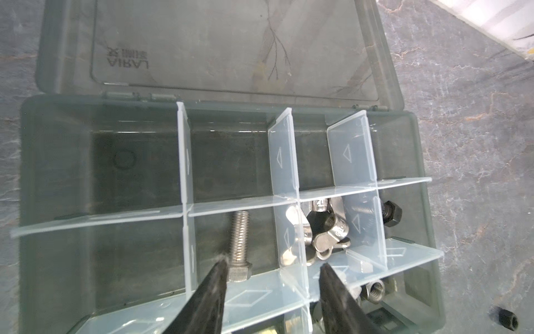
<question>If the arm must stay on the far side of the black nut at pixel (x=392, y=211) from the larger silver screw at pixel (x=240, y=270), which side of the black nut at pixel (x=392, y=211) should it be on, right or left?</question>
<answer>right</answer>
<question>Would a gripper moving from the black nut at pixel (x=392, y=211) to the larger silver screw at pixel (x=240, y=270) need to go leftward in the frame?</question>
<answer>yes</answer>
